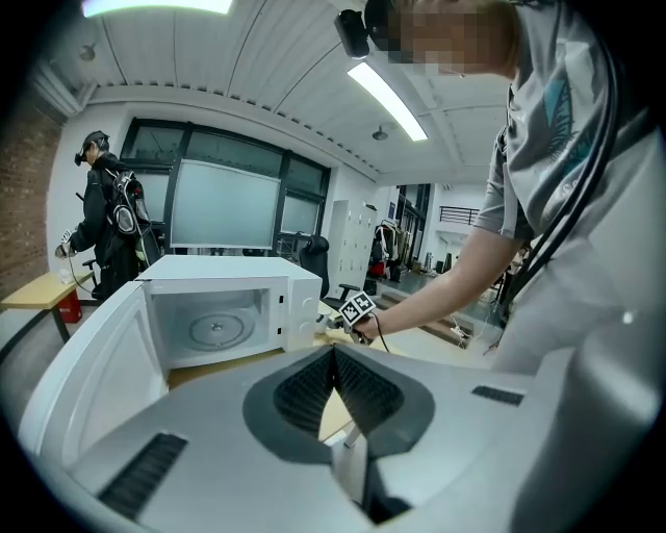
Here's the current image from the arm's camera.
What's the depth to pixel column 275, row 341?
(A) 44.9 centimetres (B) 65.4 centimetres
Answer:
(A) 44.9 centimetres
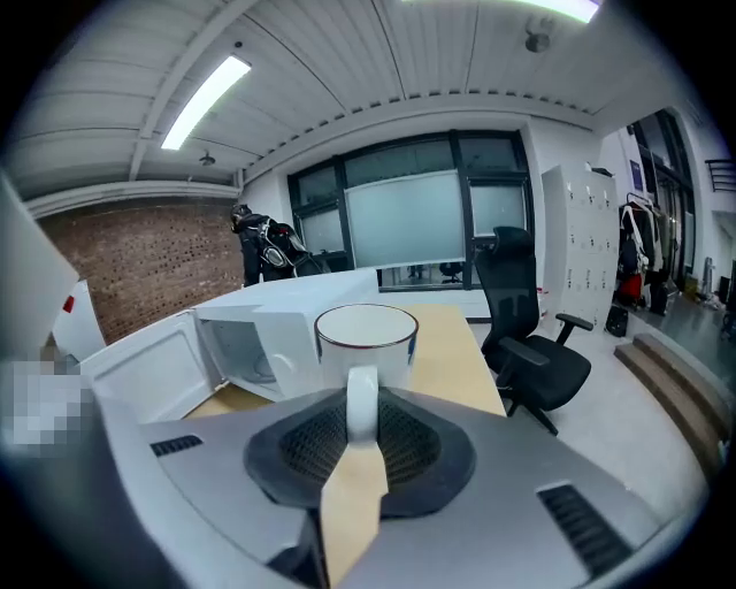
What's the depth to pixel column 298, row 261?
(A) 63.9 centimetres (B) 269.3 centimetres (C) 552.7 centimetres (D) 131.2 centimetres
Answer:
(D) 131.2 centimetres
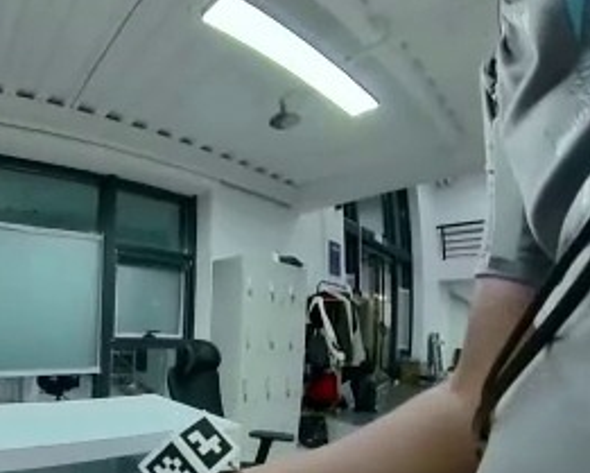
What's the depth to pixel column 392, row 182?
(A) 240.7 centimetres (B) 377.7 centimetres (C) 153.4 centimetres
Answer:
(B) 377.7 centimetres
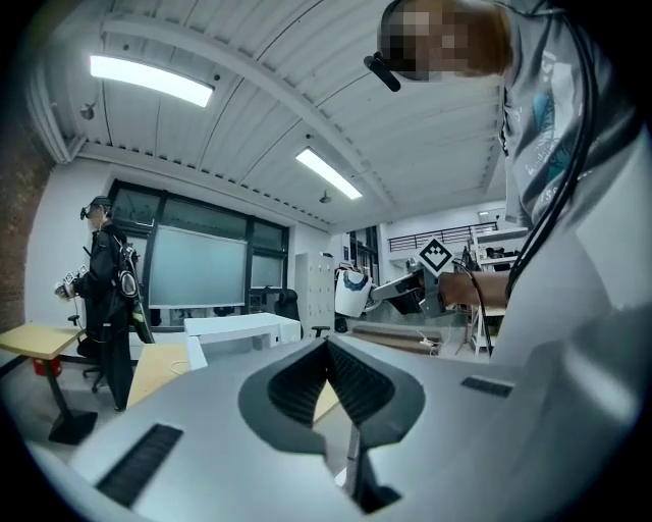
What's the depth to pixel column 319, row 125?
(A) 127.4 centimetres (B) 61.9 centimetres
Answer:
(A) 127.4 centimetres
